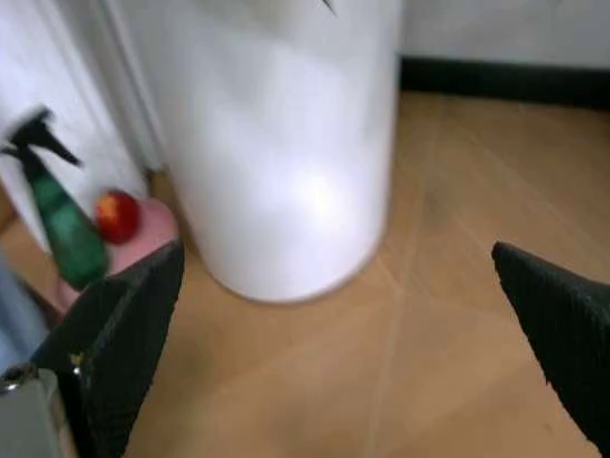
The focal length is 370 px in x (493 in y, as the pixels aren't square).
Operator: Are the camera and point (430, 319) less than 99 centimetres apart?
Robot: yes
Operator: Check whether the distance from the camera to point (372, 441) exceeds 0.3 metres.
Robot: yes
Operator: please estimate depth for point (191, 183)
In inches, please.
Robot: 18.2 inches
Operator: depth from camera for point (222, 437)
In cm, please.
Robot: 43.8 centimetres
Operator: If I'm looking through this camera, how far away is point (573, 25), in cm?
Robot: 66.1 centimetres
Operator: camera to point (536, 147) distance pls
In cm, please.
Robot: 66.5 centimetres
